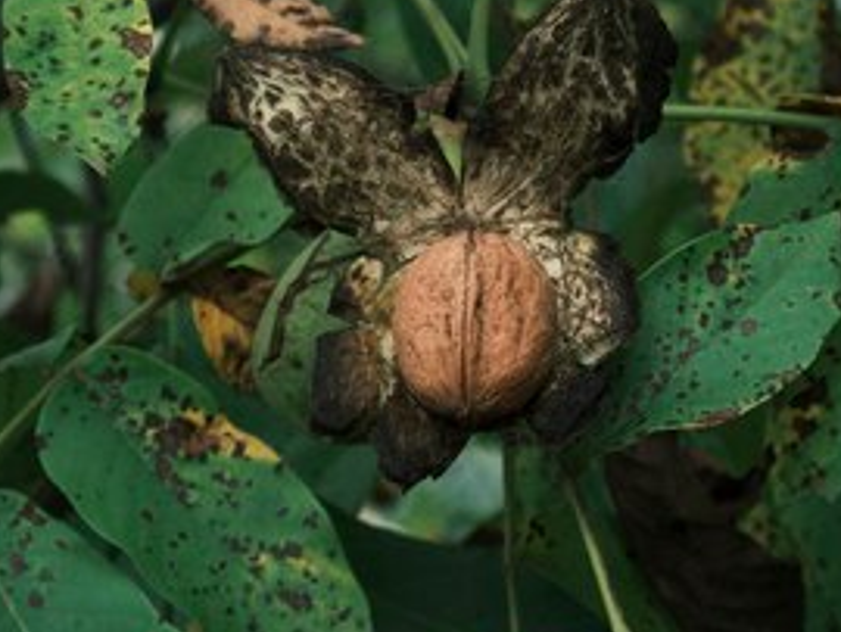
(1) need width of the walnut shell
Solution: 3.1cm
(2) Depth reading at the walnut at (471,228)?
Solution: 65.6cm
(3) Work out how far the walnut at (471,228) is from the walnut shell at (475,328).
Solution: 2.6cm
